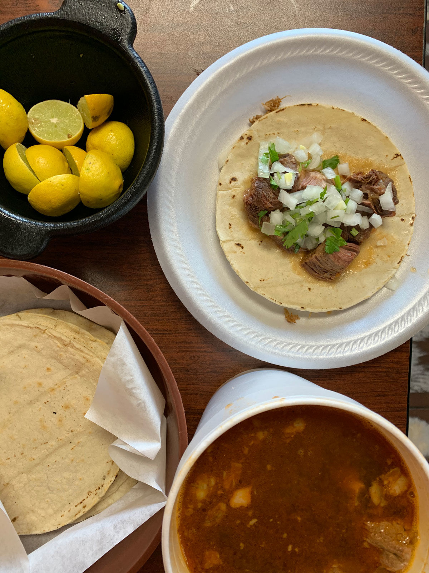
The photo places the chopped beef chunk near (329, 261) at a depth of 46.2 centimetres.
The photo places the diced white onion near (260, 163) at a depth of 46.6 centimetres.
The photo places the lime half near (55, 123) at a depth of 44.5 centimetres.
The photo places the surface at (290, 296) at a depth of 47.4 centimetres.
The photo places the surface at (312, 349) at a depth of 47.5 centimetres.
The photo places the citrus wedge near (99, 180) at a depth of 41.5 centimetres.
